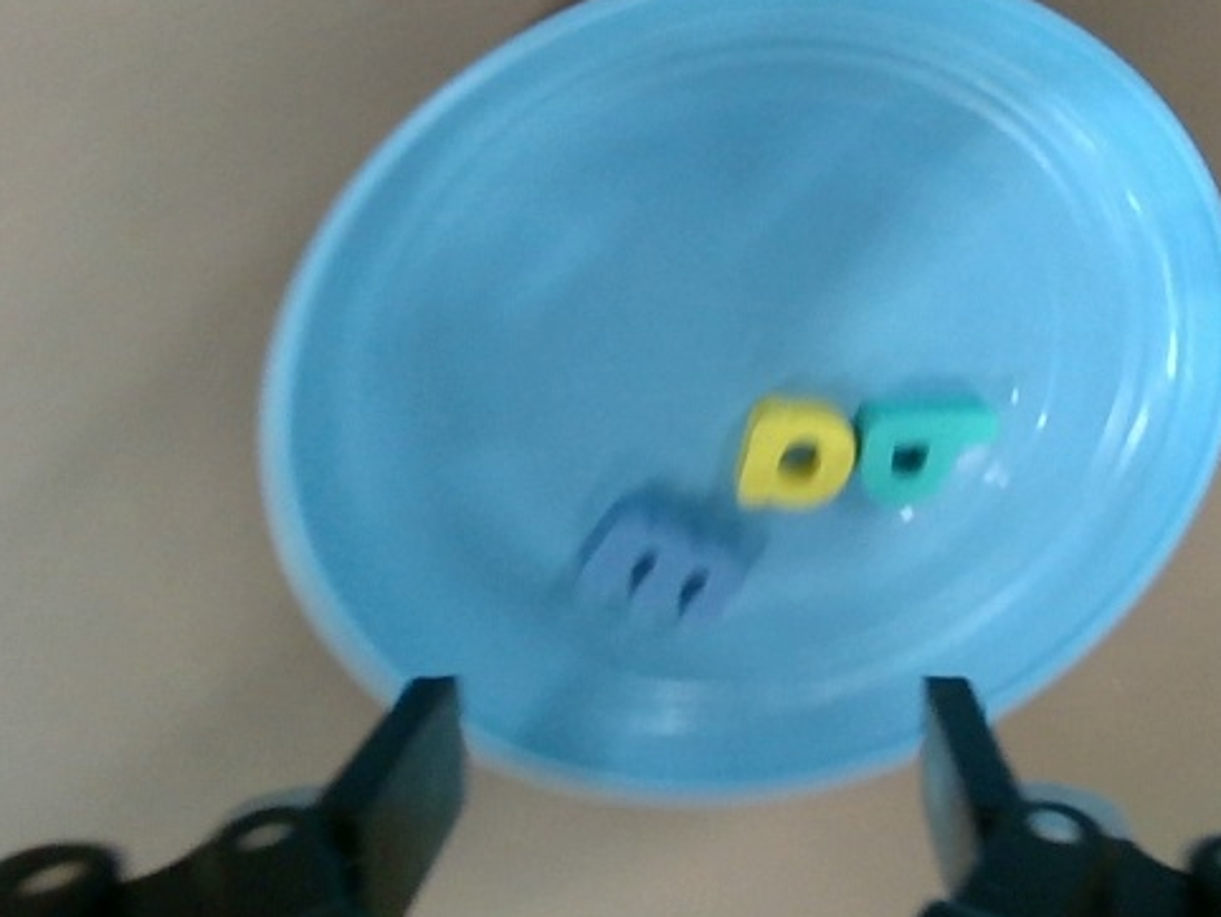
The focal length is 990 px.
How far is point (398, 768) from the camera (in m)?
0.13
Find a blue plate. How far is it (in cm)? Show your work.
Pixel: (844, 181)
Endpoints: (302, 596), (1198, 157)
Apparent size = sqrt((1198 - 302)**2 + (596 - 157)**2) = 998 px
True size ~ 19.4 cm
Distance = focal length * true size / apparent size = 990 * 19.4 / 998 = 19.2 cm
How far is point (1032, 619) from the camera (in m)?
0.24
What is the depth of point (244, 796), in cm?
25.0
